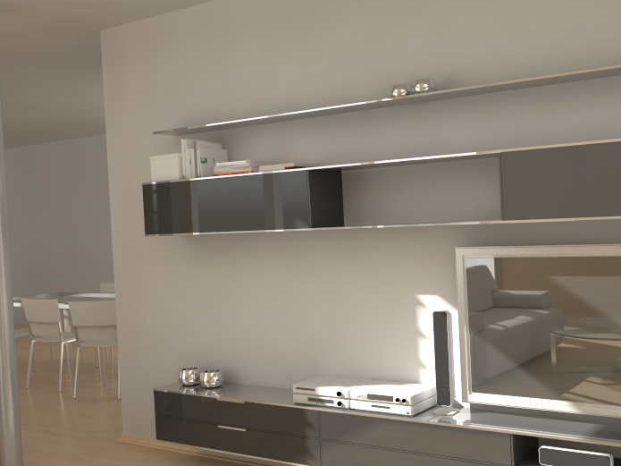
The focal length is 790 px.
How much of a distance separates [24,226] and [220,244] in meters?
8.42

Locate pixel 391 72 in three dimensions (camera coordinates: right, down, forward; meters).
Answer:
(0.41, -0.81, 3.96)

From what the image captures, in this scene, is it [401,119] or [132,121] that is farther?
[132,121]

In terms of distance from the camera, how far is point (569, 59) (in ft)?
11.3

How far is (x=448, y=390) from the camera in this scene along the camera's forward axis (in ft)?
12.1

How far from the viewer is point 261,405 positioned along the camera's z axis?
418 cm

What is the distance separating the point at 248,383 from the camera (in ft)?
15.2

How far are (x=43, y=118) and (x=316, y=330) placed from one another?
6099mm

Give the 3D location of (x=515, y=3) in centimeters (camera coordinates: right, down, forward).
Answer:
(93, -104, 357)

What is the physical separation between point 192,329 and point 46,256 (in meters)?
7.73

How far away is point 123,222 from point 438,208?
2.28 meters

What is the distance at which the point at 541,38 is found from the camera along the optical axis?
3.50 metres

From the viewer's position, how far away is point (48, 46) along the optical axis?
5.62m

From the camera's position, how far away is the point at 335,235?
4.21 m

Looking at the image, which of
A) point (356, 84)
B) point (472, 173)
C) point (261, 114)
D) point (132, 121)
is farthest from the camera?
point (132, 121)

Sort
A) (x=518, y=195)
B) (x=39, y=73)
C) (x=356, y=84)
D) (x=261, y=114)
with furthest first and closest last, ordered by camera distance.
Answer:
1. (x=39, y=73)
2. (x=261, y=114)
3. (x=356, y=84)
4. (x=518, y=195)

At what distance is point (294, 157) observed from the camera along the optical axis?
4351mm

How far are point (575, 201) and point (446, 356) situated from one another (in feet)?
3.26

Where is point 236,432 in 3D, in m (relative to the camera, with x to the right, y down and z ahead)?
(-0.40, 1.08, 4.29)

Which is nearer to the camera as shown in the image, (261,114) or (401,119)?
(401,119)

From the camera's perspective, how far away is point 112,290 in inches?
340

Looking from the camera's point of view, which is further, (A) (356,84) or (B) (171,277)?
(B) (171,277)

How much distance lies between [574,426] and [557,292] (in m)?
0.58
